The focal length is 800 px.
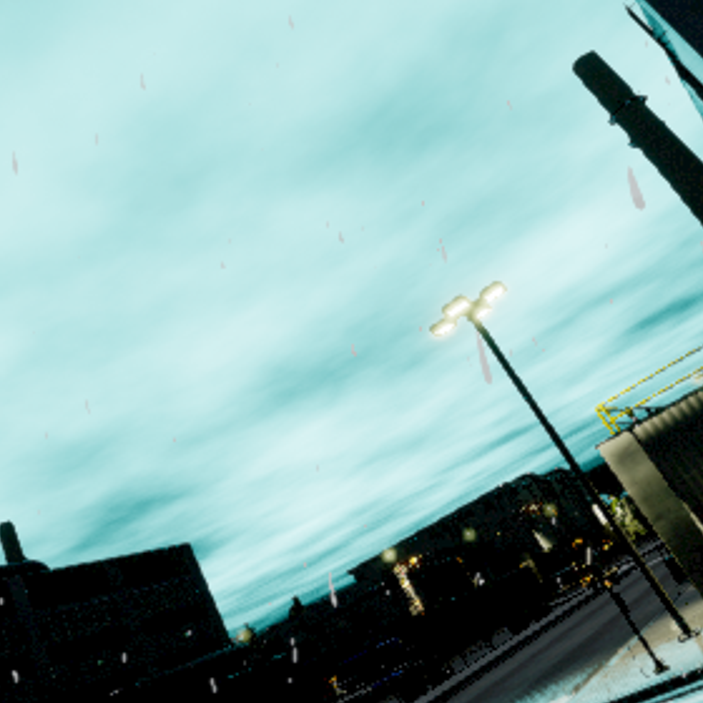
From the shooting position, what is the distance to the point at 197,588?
58631 mm

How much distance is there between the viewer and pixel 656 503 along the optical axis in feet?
76.8

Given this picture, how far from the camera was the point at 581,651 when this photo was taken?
32980 millimetres

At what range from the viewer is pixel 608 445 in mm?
23979

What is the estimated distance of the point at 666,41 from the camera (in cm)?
2806

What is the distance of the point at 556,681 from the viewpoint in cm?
2795
